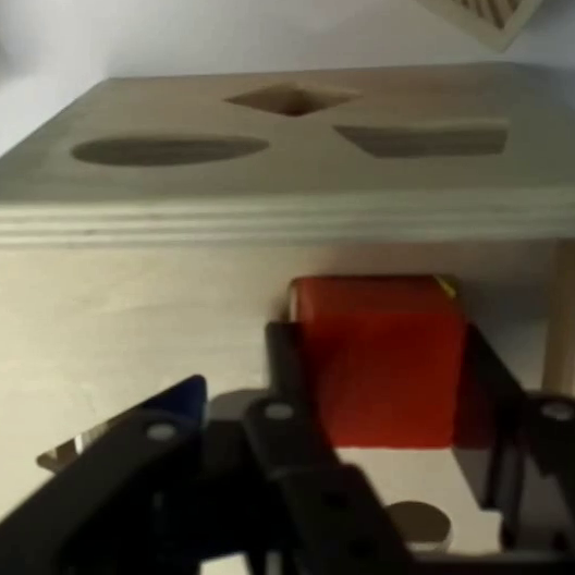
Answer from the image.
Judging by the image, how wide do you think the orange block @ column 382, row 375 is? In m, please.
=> roughly 0.03 m
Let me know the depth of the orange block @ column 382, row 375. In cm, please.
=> roughly 16 cm
